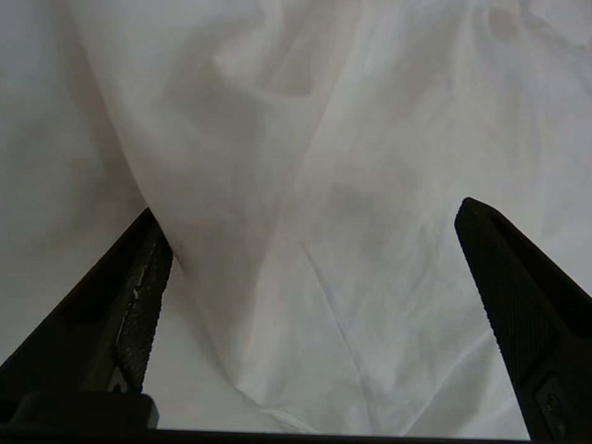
**Of point (475,31) and point (369,207), which sits deeper in the scene?**
Point (475,31).

**what is distance of point (348,226) to the camera**
0.16 m.

**As seen in the photo, which lies farther from the camera: point (335,176) or point (476,116)?**
Point (476,116).

**From the camera, how far is point (485,65)?**
0.21 m.

**i need the depth for point (296,419)**
0.17 m.

